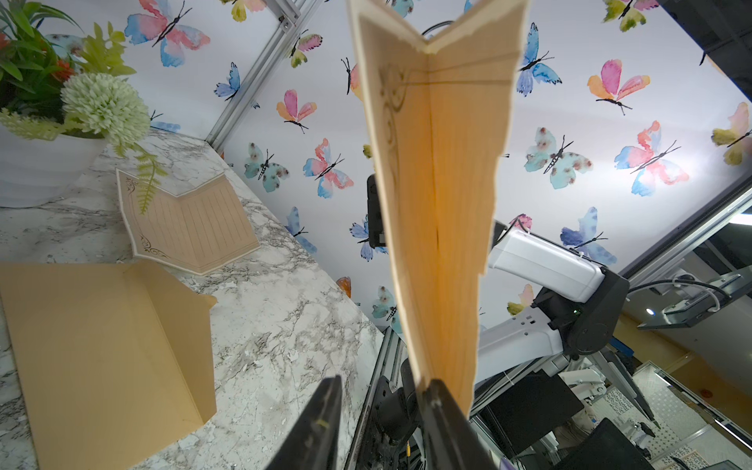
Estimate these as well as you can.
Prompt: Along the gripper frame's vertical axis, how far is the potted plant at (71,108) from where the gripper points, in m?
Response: It's 0.079 m up.

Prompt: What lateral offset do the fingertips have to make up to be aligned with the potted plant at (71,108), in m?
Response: Just about 0.298 m left.

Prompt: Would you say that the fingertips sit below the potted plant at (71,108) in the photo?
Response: Yes.

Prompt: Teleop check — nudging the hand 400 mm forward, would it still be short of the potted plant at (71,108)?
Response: No

